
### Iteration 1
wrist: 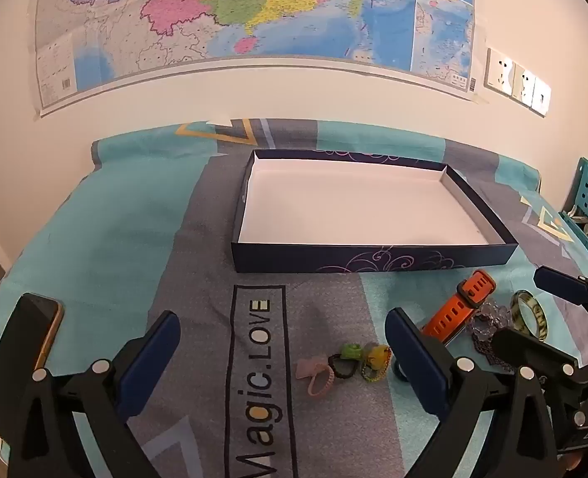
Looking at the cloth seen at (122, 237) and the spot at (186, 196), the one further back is the spot at (186, 196).
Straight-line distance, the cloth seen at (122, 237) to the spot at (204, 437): 21.2 cm.
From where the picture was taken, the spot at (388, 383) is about 13.7 cm away.

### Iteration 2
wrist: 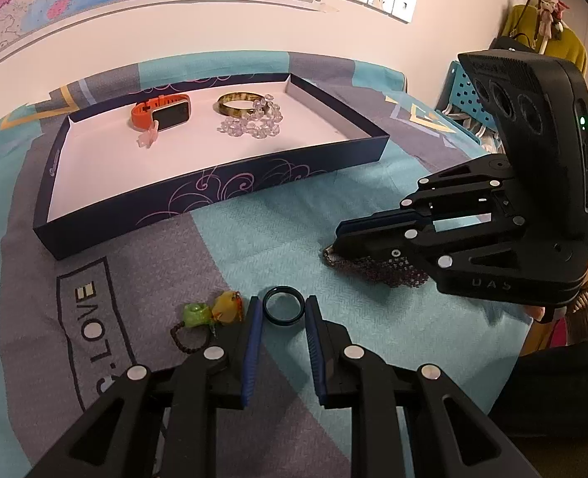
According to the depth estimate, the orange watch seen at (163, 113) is 20.0 cm from the camera.
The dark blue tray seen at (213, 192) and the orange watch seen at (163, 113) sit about 12.3 cm from each other.

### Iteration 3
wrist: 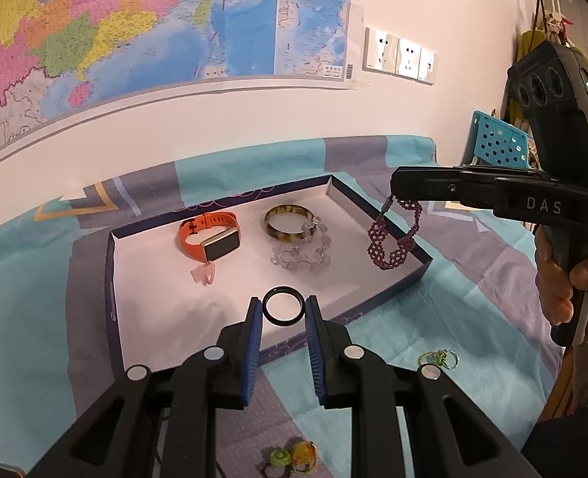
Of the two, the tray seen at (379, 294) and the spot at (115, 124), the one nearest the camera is the tray seen at (379, 294).
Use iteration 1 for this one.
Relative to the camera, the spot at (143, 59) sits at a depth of 30.0 cm.
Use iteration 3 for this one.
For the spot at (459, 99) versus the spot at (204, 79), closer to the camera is the spot at (204, 79).
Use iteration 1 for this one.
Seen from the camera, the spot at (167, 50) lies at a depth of 29.8 cm.
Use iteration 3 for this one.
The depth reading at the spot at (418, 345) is 19.6 cm.
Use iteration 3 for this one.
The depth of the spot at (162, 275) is 22.8 cm.
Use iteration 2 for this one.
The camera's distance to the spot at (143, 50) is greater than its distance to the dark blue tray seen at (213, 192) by 8.6 cm.
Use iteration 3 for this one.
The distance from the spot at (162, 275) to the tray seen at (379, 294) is 20.4 cm.
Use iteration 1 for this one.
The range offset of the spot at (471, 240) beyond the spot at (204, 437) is 14.3 cm.
